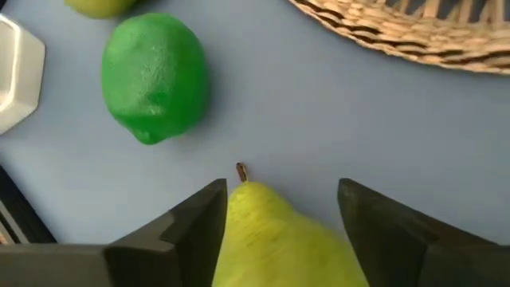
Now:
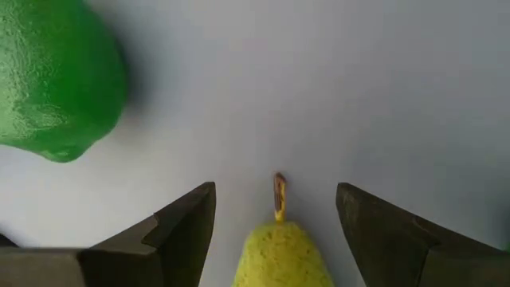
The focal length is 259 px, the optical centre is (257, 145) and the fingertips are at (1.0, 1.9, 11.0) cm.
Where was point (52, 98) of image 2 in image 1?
[164, 96]
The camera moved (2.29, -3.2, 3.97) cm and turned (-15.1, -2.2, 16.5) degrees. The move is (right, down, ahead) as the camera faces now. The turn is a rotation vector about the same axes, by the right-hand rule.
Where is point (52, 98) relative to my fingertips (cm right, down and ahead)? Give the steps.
Same point in image 1: (164, 96)
Lens distortion: small
With the camera's turn undone = (164, 96) rotated by (15.1, 2.2, -16.5) degrees = (148, 52)
Disparity in x = 148 − 52 = 96 px
Pixels from centre = 148 − 257 = -109 px
Depth = (focal length × move right − pixels from centre × move ahead) / disparity = (259 × 2.29 − (-109) × 3.97) / 96 = (593.11 − (-432.73)) / 96 = 1025.84 / 96 = 10.7 cm
Right of the camera = (x − centre x) × depth / focal length = (52 − 257) × 10.7 / 259 = -8.5 cm
Down from the camera = (y − centre y) × depth / focal length = (98 − 145) × 10.7 / 259 = -1.9 cm
Offset = (right, down, depth) − fingertips = (-8.5, -1.9, 10.7) − (1.0, 1.9, 11.0) = (-9.5, -3.8, -0.3) cm
Is that point where the fingertips would close? no
